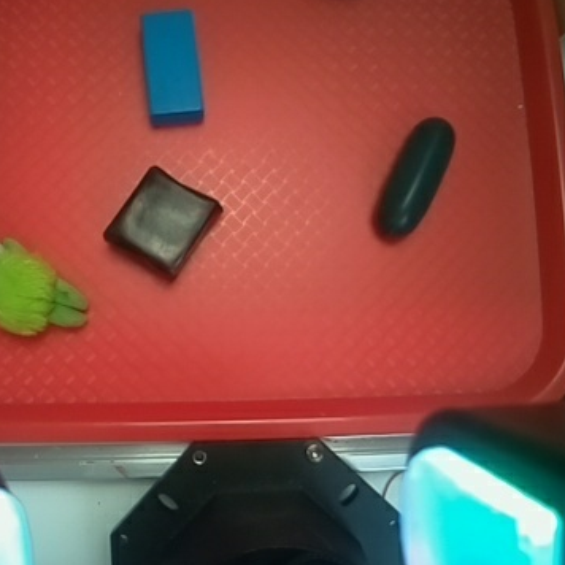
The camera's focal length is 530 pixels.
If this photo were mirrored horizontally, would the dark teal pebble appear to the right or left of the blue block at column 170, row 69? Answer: left
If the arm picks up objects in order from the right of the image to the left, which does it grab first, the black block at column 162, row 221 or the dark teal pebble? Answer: the dark teal pebble
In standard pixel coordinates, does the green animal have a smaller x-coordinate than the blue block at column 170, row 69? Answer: yes
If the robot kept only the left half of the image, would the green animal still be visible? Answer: yes
